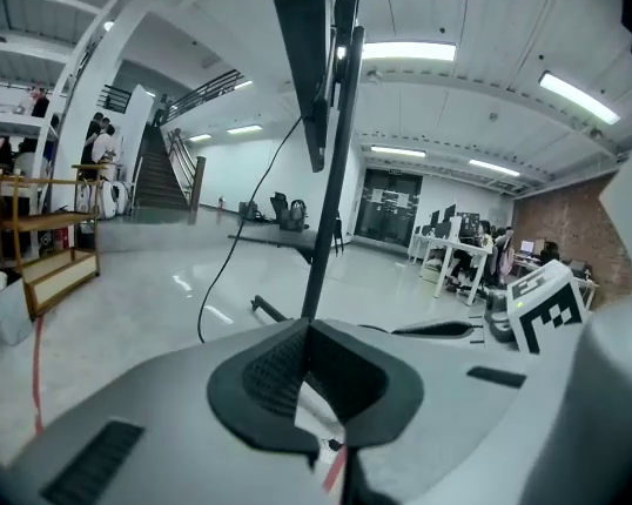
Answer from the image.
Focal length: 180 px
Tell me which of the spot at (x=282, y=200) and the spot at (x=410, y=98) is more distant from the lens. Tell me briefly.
The spot at (x=282, y=200) is further.
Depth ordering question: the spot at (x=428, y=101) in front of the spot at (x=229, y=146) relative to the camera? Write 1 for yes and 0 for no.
1
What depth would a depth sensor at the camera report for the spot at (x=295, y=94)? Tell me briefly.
I'd say 7.7 feet.
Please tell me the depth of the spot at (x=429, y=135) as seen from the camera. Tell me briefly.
About 9.7 feet.
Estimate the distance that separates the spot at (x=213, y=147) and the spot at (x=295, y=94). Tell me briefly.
Straight line: 12.3 feet.
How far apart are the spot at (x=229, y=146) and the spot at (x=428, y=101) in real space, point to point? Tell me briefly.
About 16.4 feet apart.
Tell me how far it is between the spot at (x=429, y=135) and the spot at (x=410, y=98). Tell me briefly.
~4.2 feet
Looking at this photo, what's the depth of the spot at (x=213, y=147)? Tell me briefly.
Approximately 15.0 feet.
